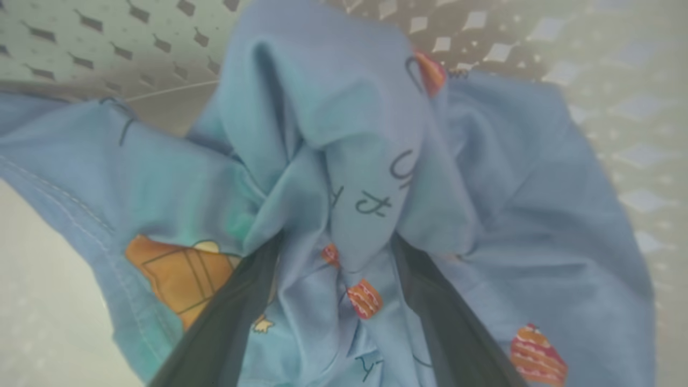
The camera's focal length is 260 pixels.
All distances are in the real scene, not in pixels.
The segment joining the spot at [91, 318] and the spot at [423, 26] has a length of 259 mm.
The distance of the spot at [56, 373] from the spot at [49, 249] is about 76 mm.
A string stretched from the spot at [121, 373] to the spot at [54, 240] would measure 83 mm.
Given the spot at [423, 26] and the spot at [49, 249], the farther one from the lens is the spot at [423, 26].
